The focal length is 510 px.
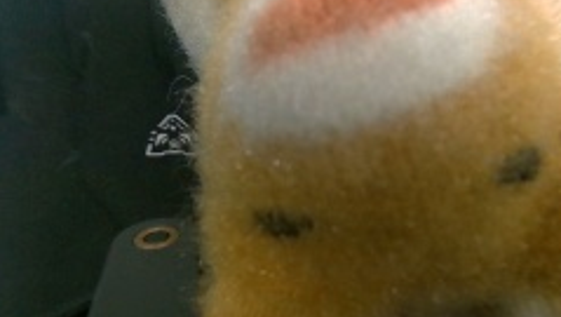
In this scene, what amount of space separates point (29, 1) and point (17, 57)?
0.062 ft

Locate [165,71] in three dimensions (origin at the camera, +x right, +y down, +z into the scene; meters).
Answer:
(-0.034, -0.026, 0.158)

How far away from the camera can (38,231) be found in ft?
0.498

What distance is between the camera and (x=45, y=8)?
6.56 inches

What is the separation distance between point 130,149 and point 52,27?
0.156 ft

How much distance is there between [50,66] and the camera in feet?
0.526

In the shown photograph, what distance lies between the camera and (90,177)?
0.149m

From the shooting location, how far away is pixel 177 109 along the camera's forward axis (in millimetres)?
155

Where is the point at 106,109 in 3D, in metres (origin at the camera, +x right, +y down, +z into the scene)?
(-0.049, -0.014, 0.154)

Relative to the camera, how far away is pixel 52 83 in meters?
0.159

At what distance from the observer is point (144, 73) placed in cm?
15.7

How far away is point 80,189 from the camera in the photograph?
149 millimetres

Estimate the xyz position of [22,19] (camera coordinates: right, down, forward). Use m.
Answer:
(-0.078, -0.042, 0.166)

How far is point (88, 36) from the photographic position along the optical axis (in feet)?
0.529
